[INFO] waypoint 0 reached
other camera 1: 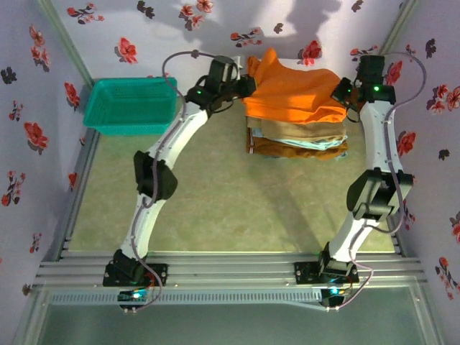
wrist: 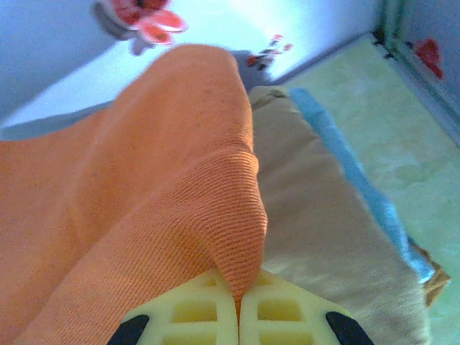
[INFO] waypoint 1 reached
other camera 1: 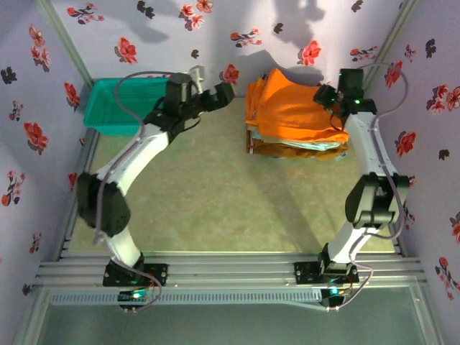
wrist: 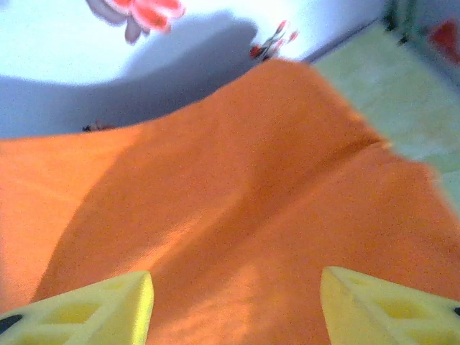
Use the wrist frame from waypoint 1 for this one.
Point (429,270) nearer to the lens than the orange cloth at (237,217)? yes
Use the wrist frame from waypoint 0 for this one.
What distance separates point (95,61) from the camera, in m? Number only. 0.321
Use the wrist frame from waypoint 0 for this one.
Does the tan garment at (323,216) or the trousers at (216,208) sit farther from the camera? tan garment
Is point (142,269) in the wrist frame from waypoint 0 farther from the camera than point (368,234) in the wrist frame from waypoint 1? no
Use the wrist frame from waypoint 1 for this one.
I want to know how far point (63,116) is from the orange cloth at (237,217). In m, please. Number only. 0.276
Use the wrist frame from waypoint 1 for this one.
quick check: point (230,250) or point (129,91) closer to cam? point (230,250)
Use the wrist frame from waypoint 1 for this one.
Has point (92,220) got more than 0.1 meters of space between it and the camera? yes
